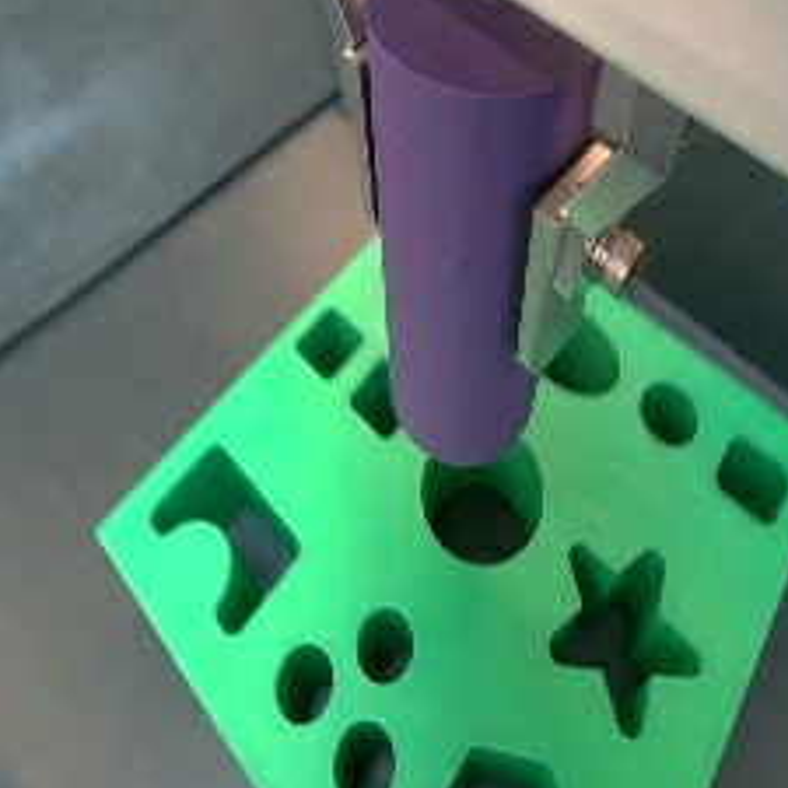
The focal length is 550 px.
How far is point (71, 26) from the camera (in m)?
0.352
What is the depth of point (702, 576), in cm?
21.6
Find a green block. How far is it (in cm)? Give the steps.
Position in the image: (639, 544)
Opposite edges: (169, 453), (751, 675)
Apparent size = sqrt((751 - 169)^2 + (675 - 453)^2) = 623 px
True size: about 24.9 cm
Distance = focal length * true size / apparent size = 550 * 24.9 / 623 = 22.0 cm
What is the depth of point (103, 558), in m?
0.277
